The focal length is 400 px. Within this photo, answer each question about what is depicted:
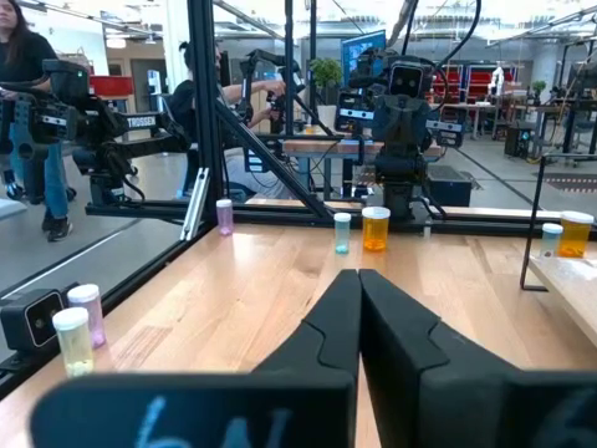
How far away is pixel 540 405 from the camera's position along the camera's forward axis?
3.5cm

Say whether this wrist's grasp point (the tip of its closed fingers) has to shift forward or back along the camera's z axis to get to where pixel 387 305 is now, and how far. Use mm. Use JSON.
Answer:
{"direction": "back", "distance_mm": 24}

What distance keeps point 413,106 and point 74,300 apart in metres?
0.46

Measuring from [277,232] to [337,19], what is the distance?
11.482ft

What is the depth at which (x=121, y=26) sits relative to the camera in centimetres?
411.8

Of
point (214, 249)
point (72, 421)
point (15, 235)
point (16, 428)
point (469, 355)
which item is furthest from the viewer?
point (15, 235)

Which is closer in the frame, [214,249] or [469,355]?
[469,355]

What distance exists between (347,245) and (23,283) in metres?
2.50

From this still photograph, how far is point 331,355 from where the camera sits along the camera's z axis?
62mm

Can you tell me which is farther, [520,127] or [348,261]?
[520,127]

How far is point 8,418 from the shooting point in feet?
1.10

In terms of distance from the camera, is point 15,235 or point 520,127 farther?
point 520,127

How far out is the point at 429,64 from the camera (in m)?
0.57

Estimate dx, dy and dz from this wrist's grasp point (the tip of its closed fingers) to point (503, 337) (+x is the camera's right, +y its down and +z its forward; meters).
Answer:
(0.201, 0.104, 0.305)

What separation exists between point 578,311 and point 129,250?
2.66 meters

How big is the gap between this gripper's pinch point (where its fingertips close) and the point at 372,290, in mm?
17

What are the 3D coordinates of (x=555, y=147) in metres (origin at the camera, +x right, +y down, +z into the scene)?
(2.738, -0.815, 4.053)

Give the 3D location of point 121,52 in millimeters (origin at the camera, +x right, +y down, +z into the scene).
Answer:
(-1841, -1787, 4258)

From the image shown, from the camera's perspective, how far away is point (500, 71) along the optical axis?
157.89 inches

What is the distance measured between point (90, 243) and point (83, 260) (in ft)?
1.42

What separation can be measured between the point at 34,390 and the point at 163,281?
212 millimetres

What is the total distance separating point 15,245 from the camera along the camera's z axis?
3.04 m

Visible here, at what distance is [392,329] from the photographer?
0.251 ft

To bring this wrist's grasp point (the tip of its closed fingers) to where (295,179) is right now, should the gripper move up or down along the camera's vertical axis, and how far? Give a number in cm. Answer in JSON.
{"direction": "up", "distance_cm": 10.4}

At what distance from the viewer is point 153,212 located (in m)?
0.89

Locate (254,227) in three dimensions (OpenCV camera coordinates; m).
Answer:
(-0.084, 0.006, 0.790)

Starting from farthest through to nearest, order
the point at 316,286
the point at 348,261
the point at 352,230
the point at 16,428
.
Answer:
the point at 352,230
the point at 348,261
the point at 316,286
the point at 16,428
